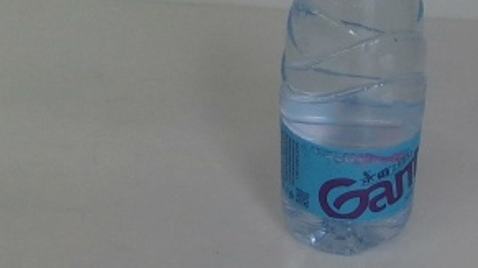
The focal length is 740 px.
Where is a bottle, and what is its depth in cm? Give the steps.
Pixel: (355, 46)
Opposite edges: (280, 97), (424, 97)
Span in pixels = 424 - 280 = 144 px
Physical span ≈ 6.3 cm
Distance = focal length · physical span / span in pixels = 740 · 6.3 / 144 = 32.4 cm
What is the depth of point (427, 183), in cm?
41.2
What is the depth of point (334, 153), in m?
0.318
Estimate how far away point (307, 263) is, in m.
0.353
